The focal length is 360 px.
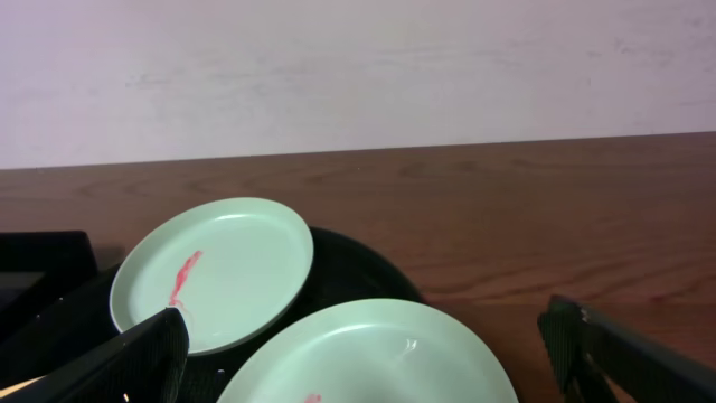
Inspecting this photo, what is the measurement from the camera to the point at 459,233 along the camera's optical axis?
40.6 centimetres

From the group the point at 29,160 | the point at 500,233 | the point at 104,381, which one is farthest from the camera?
the point at 29,160

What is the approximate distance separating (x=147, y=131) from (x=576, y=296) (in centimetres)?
66.8

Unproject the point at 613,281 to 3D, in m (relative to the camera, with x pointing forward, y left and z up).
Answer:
(0.327, -0.235, -0.074)

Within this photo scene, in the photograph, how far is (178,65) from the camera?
22.29 inches

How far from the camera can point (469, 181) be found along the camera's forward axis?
50.4cm

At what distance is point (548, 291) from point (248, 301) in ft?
0.88

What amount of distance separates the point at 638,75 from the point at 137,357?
0.71 meters

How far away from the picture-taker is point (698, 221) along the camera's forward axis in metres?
0.39

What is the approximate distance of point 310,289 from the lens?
335 mm

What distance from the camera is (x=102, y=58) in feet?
1.87

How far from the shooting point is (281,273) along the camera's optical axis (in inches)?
13.54

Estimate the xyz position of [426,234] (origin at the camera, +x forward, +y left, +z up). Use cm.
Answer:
(40.9, -8.1, -3.9)

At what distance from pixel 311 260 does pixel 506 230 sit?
22.1 cm

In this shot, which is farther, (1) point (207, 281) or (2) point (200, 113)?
(2) point (200, 113)

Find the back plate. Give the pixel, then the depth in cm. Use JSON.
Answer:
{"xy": [224, 269], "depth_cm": 35.7}

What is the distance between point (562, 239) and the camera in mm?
384

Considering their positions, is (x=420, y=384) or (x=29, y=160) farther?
(x=29, y=160)
